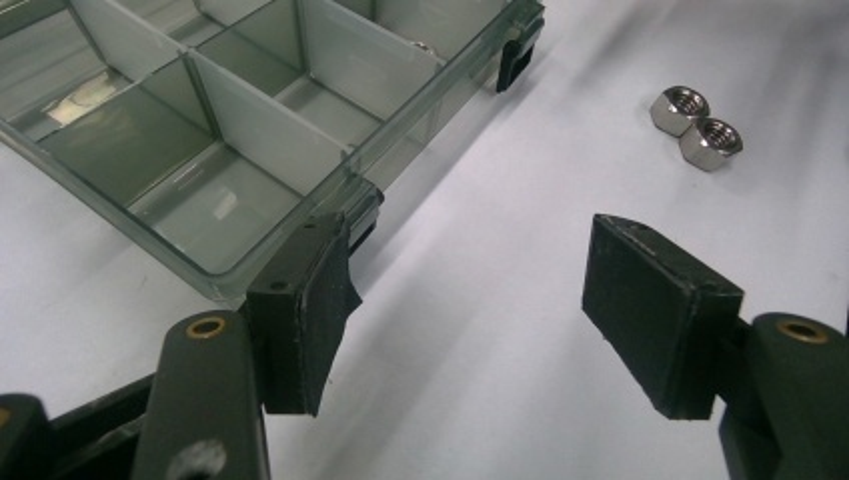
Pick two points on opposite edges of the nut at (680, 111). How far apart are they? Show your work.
True size ≈ 1.9 cm
Edges: (664, 91), (690, 124)
Size in pixels = √((690 - 664)² + (124 - 91)²) = 42 px
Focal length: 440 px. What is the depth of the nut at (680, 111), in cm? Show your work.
Depth = focal length × true size / size in pixels = 440 × 1.9 / 42 = 19.9 cm
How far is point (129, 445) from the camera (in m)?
0.053
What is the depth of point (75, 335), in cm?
12.8
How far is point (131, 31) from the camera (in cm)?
14.1
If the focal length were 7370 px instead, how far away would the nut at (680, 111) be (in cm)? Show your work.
Depth = focal length × true size / size in pixels = 7370 × 1.9 / 42 = 333.4 cm
